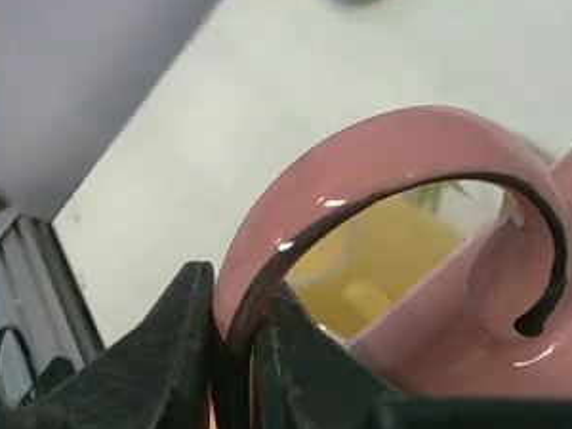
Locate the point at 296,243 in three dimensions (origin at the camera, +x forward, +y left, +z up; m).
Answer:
(0.106, -0.001, -0.004)

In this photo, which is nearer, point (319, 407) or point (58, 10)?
point (319, 407)

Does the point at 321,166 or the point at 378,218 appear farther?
the point at 378,218

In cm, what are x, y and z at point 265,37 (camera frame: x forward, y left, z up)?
(59.9, 1.7, 14.3)

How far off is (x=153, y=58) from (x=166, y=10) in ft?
0.162

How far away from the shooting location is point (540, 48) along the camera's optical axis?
1.430 ft

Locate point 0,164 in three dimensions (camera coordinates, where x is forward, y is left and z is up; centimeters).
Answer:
(70.7, 27.5, 4.8)

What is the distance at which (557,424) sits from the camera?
3.5 cm

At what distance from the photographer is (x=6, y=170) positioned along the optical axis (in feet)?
2.340

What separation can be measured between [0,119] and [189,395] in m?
0.653

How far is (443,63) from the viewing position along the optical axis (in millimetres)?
476

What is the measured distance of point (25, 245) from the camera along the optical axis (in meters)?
0.722

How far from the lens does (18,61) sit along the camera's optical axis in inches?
25.80

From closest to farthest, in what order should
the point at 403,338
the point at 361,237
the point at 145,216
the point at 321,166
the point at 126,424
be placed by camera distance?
the point at 126,424 < the point at 321,166 < the point at 403,338 < the point at 361,237 < the point at 145,216

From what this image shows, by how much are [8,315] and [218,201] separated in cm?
26.8

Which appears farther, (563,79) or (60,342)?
(60,342)

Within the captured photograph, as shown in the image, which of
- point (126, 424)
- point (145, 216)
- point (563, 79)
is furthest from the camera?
point (145, 216)

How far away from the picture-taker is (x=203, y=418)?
0.105 m

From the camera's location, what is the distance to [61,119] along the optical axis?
0.709m

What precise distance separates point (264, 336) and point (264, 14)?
53.7 centimetres

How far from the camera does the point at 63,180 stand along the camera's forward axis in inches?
29.51

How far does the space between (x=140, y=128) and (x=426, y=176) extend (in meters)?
0.586

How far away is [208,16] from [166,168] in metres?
0.180
